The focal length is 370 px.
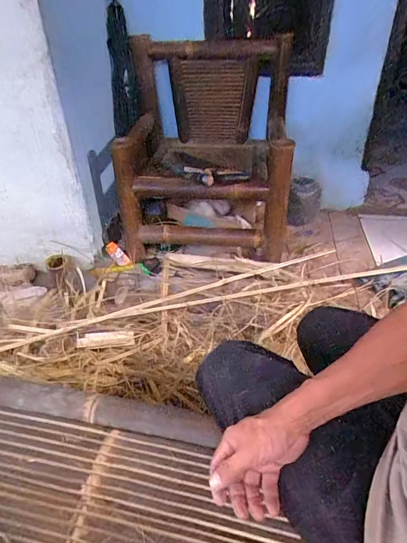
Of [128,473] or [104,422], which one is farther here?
[104,422]

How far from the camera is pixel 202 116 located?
1.366 meters

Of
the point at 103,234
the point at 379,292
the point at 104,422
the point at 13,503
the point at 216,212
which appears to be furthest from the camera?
the point at 216,212

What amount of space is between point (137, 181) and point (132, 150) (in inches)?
4.38

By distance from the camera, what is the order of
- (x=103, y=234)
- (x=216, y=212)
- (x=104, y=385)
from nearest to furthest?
(x=104, y=385) < (x=103, y=234) < (x=216, y=212)

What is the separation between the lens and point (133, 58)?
133.3cm

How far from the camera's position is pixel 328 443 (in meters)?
0.528

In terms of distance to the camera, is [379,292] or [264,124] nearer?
[379,292]

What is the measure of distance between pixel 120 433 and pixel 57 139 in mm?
976

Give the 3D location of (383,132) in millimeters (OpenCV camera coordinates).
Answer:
(789, -608, 1628)

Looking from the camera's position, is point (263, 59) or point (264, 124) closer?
point (263, 59)

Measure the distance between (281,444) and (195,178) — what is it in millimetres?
946

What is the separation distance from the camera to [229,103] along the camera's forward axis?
1.382 metres

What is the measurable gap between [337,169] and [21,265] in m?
1.363

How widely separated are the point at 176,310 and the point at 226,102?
2.576 feet

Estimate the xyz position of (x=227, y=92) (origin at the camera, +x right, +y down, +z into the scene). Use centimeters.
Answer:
(8.6, -64.7, 134.3)

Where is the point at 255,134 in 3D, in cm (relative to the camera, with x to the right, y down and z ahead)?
(21.8, -57.2, 154.8)

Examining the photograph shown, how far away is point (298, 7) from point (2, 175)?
3.748ft

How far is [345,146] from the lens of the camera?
1583 millimetres

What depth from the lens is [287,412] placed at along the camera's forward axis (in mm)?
447

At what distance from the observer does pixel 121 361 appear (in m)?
1.026

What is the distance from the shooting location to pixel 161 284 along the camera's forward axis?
1.315m

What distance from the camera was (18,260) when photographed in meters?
1.463
